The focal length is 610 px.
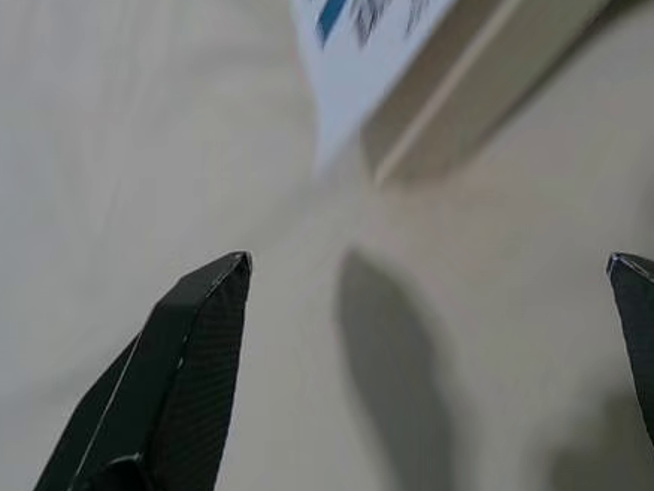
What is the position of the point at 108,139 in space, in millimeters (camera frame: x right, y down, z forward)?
(-78, -38, 223)

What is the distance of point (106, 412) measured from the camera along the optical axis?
75 mm

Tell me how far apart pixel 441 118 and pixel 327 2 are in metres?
0.036

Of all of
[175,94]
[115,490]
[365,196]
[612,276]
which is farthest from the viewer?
[175,94]

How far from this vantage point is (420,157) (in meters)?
0.126

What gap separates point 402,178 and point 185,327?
0.067 meters

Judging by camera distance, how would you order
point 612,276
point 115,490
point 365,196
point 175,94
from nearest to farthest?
point 115,490 < point 612,276 < point 365,196 < point 175,94

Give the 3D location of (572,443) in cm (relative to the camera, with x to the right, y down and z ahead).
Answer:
(4.5, 3.6, 11.0)

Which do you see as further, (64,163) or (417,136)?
(64,163)

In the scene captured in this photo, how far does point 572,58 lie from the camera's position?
0.115m

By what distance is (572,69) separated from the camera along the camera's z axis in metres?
0.115

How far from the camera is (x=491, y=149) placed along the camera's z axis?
0.127 m

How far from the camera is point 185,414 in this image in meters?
0.080

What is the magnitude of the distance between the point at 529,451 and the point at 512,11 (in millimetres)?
81

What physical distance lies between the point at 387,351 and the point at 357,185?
0.130 feet

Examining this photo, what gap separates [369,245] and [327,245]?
12 millimetres

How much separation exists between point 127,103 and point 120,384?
0.165 metres

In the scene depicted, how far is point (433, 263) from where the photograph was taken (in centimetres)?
13.3

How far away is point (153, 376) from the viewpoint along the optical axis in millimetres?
78

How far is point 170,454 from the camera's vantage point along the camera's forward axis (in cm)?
7.6

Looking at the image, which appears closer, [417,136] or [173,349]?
[173,349]

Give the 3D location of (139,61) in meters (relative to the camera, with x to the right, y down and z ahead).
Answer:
(-0.068, -0.067, 0.222)

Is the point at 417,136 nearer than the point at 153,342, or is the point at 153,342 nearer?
the point at 153,342
